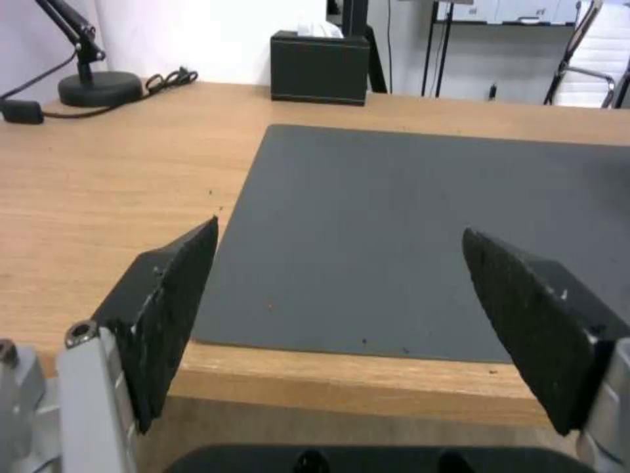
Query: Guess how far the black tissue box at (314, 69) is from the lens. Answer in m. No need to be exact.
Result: 0.65 m.
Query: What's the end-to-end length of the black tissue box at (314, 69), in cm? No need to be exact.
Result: 19 cm.
